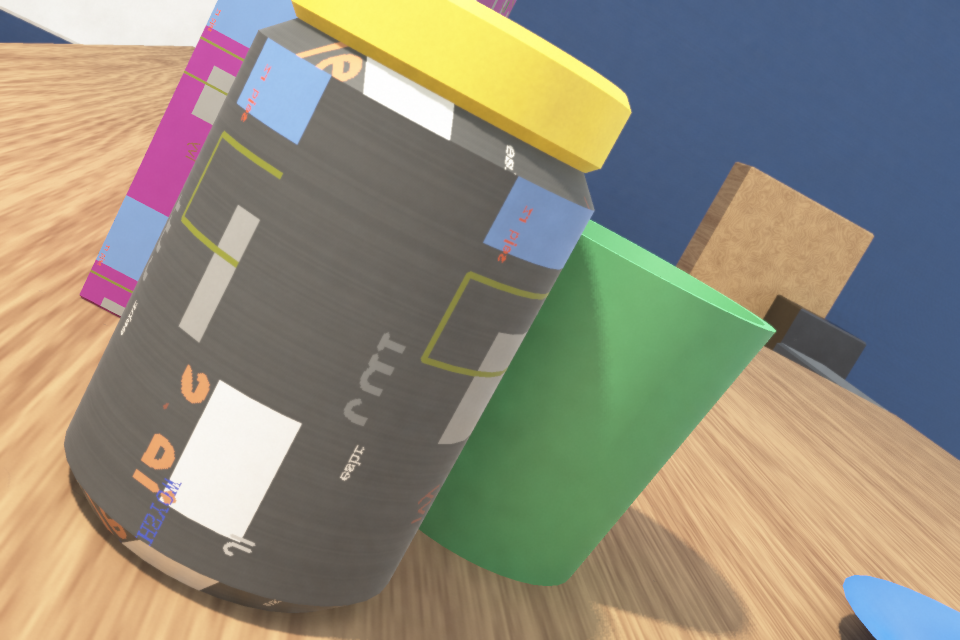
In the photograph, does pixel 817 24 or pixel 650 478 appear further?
pixel 817 24

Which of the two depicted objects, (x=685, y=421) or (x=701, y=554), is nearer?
(x=685, y=421)

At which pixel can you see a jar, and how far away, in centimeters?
[338,296], 17.0 centimeters

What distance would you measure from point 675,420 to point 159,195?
0.142m

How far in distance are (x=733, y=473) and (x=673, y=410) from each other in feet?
0.911

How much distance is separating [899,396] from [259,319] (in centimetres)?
365.0

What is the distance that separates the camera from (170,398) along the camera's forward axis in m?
0.177

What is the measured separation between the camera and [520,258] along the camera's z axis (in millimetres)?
179

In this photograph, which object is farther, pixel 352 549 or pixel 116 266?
pixel 116 266

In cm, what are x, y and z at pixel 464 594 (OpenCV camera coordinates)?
(-0.3, 5.9, 23.8)

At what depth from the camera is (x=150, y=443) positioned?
0.178 metres

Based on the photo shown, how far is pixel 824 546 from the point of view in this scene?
46.4 centimetres

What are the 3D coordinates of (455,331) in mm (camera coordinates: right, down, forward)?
(-4, 2, 178)

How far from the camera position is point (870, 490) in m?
0.679

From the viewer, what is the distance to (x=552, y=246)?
7.24 inches

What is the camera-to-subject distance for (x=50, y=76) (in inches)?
22.61

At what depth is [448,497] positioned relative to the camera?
25.4 centimetres
